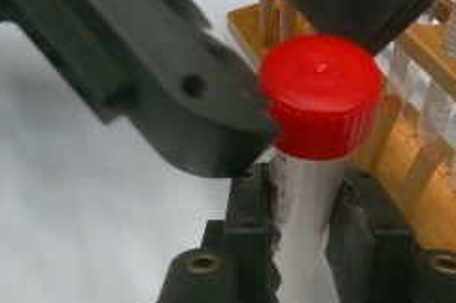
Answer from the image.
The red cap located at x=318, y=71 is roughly 1.4 cm across.
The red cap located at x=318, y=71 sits 5.5 cm from the camera.
